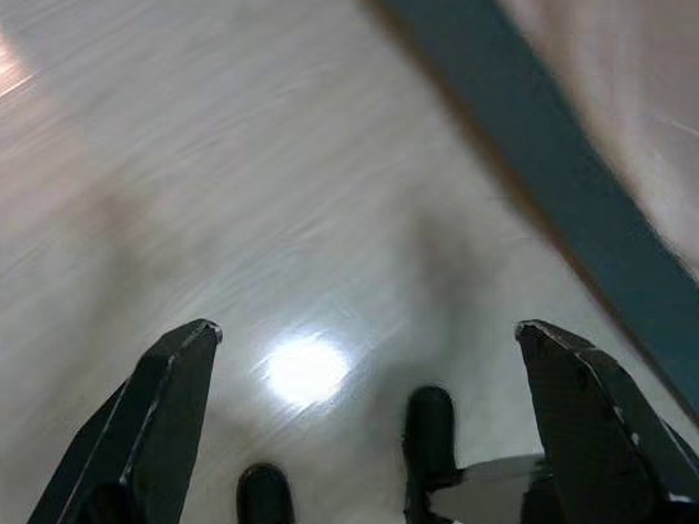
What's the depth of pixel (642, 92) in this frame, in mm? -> 456mm.
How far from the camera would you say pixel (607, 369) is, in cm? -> 8.4cm.
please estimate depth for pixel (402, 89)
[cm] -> 82.6cm.
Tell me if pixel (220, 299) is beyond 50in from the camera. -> No.
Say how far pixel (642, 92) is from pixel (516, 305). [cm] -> 39.9cm.
